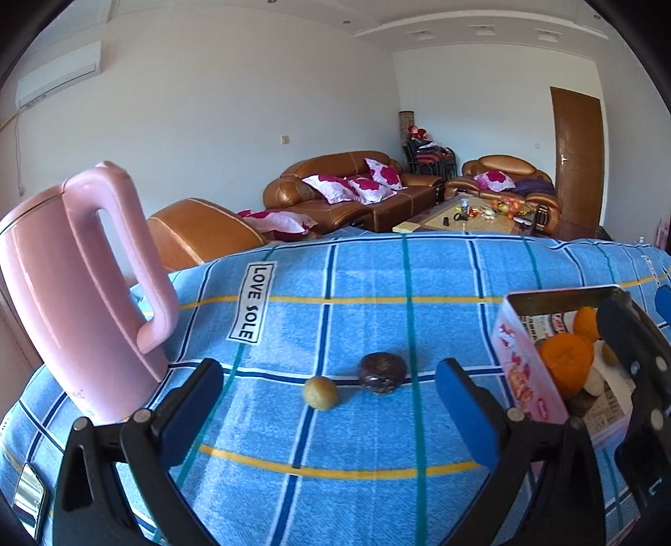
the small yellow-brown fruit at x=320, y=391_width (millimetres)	25
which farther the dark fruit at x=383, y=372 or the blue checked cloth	dark fruit
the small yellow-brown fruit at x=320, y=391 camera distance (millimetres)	167
